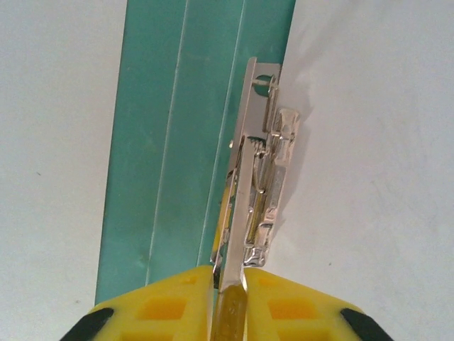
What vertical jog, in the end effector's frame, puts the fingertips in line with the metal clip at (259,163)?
Up: 30mm.
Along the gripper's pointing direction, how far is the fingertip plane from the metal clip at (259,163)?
Approx. 29mm.
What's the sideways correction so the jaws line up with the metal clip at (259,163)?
Right: 11mm.
